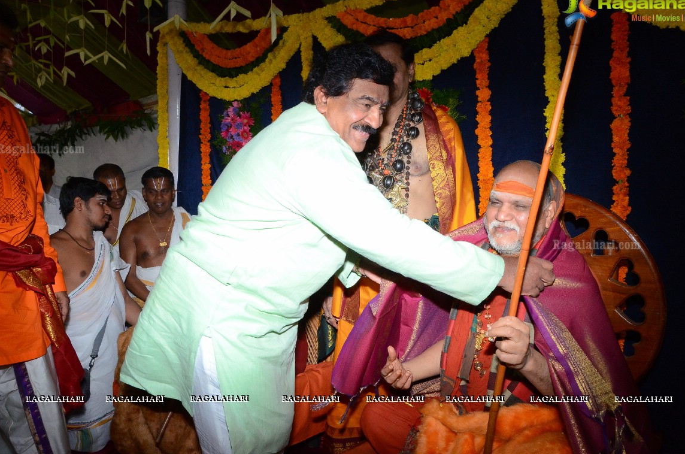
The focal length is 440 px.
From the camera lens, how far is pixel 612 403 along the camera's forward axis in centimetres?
176

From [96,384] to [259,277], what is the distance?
8.98 ft

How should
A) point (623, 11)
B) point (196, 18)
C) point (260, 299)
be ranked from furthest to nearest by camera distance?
point (196, 18) > point (623, 11) > point (260, 299)

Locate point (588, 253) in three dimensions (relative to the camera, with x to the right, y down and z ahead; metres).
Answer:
(1.52, 0.16, 2.71)

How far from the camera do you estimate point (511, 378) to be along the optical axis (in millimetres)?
2093

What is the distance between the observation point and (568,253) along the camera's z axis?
2.08 metres

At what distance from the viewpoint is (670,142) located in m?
3.04

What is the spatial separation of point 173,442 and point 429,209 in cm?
221

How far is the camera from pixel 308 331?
317cm

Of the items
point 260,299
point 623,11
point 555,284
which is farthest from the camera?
point 623,11

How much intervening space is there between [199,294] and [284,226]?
16.6 inches

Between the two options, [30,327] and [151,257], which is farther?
[151,257]

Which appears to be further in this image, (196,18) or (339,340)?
(196,18)

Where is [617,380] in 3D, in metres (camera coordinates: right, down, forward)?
(1.16, 0.65, 1.84)

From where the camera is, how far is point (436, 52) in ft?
12.9

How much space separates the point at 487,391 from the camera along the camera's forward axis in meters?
2.12

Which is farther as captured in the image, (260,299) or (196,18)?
(196,18)

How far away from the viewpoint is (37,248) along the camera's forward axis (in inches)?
103

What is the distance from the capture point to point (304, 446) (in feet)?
10.4

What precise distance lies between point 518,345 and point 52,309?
2.58 metres

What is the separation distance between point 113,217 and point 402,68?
3.89 m

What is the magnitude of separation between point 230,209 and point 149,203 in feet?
11.5

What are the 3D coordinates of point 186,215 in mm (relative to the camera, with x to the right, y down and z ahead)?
(-1751, -125, 4970)
